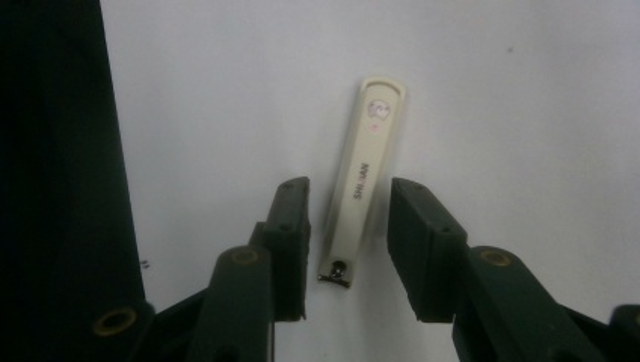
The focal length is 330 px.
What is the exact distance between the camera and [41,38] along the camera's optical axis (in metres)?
0.118

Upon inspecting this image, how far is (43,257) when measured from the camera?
11.6cm

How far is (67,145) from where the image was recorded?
0.117 meters

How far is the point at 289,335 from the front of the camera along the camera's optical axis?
112mm

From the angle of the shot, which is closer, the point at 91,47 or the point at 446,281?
the point at 446,281

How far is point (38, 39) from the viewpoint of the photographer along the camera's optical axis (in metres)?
0.118

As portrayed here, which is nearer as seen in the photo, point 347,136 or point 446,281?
point 446,281

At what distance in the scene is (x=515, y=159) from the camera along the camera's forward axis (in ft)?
0.369

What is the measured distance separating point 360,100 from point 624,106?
0.091 meters

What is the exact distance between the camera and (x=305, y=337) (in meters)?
0.112

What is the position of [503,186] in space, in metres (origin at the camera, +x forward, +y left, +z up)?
(0.112, -0.064, -0.001)

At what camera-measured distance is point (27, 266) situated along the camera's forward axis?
0.381 feet

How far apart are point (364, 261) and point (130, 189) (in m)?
0.087

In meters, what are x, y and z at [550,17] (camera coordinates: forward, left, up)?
(0.114, -0.081, 0.058)

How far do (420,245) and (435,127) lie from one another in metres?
0.054

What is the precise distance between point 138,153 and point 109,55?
3.8cm

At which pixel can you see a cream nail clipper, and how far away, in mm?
[363, 181], 109 mm

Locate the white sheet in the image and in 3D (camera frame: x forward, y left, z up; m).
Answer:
[489,91], at (0.114, -0.060, 0.032)
